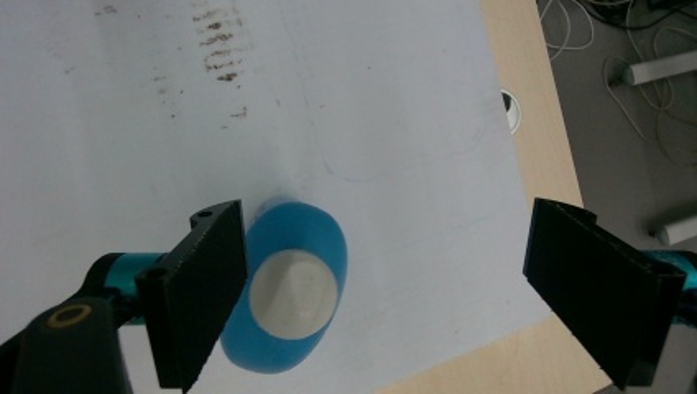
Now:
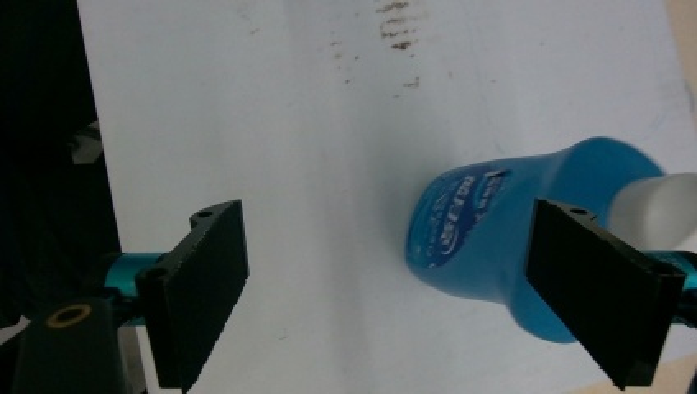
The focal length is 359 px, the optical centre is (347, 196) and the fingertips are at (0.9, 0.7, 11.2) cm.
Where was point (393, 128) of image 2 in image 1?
[223, 158]
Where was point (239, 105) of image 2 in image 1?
[59, 146]
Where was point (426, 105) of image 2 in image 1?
[255, 134]
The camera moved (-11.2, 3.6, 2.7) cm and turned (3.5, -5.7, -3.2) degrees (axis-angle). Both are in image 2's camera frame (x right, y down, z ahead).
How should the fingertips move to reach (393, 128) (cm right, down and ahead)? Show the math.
Same point in image 1: (223, 158)
Lens distortion: small
Corrected for the turn = (223, 158) rotated by (-3.5, 5.7, 3.2) degrees = (264, 175)
Shift in x = 264 - 393 = -129 px
Pixels from centre = 264 - 347 = -83 px
Depth = (focal length * move right - pixels from centre * move ahead) / shift = (359 * (-11.2) - (-83) * 2.7) / (-129) = (-4020.8 - (-224.1)) / (-129) = -3796.7 / (-129) = 29.4 cm
Right of the camera = (x - centre x) * depth / focal length = (393 - 347) * 29.4 / 359 = 3.8 cm
Down from the camera = (y - centre y) * depth / focal length = (128 - 196) * 29.4 / 359 = -5.6 cm
From the fingertips = (right, down, depth) - fingertips = (3.8, -5.6, 29.4) - (0.9, 0.7, 11.2) = (2.9, -6.3, 18.2) cm
Would closing now pinch that exact spot? no
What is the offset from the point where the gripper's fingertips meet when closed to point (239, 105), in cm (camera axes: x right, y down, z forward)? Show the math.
Same point in image 1: (59, 146)
Lens distortion: small
Corrected for the turn = (59, 146) rotated by (-3.5, 5.7, 3.2) degrees = (118, 157)
Shift in x = 118 - 239 = -121 px
Pixels from centre = 118 - 347 = -229 px
Depth = (focal length * move right - pixels from centre * move ahead) / shift = (359 * (-11.2) - (-229) * 2.7) / (-121) = (-4020.8 - (-618.3)) / (-121) = -3402.5 / (-121) = 28.1 cm
Right of the camera = (x - centre x) * depth / focal length = (239 - 347) * 28.1 / 359 = -8.5 cm
Down from the camera = (y - centre y) * depth / focal length = (105 - 196) * 28.1 / 359 = -7.1 cm
From the fingertips = (right, down, depth) - fingertips = (-8.5, -7.1, 28.1) - (0.9, 0.7, 11.2) = (-9.4, -7.8, 16.9) cm
Would closing now pinch that exact spot? no
